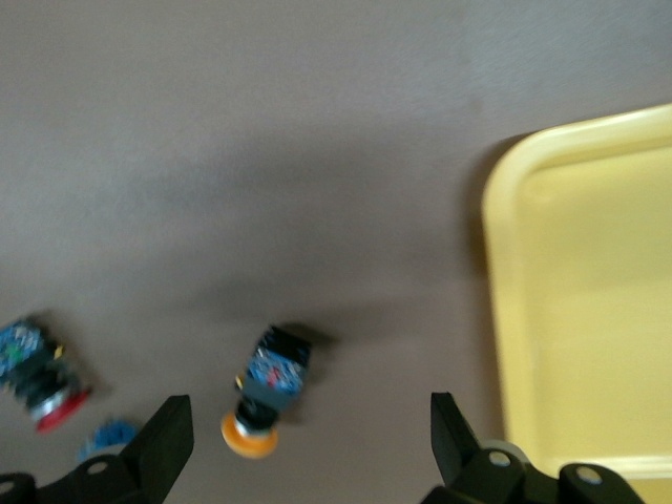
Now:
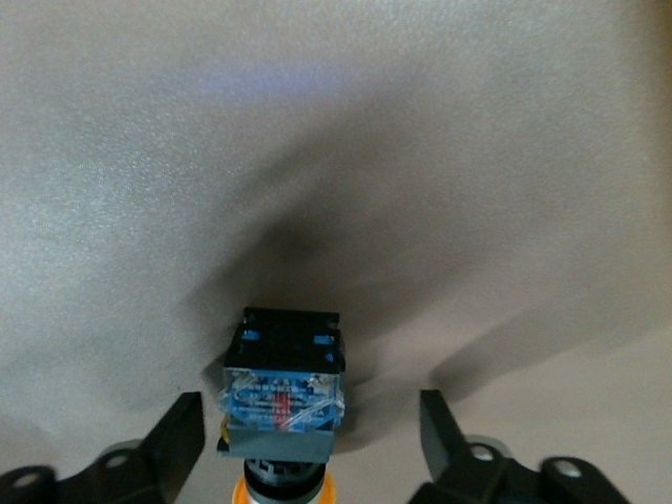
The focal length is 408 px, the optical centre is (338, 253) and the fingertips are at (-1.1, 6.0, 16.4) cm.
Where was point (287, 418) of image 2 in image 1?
[274, 381]
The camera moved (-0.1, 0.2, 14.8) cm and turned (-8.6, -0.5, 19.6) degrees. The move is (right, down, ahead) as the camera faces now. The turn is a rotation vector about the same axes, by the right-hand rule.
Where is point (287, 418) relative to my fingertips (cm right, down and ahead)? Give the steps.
In image 1: (274, 381)
Lens distortion: small
Without the rotation = (274, 381) rotated by (8.6, 0.5, -19.6) degrees = (315, 330)
Shift in y = 330 - 418 = -88 px
Pixels from centre = 330 - 253 = 77 px
Depth = (focal length · move down - pixels from centre · move ahead) / shift = (408 · 0.2 - 77 · 14.8) / (-88) = (81.6 - 1139.6) / (-88) = -1058 / (-88) = 12.0 cm
Right of the camera = (x - centre x) · depth / focal length = (287 - 338) · 12.0 / 408 = -1.5 cm
Down from the camera = (y - centre y) · depth / focal length = (418 - 253) · 12.0 / 408 = 4.9 cm
Offset = (right, down, depth) - fingertips = (-1.5, 4.9, 12.0) - (-1.1, 6.0, 16.4) = (-0.4, -1.1, -4.4) cm
Would the fingertips close on that exact spot? maybe
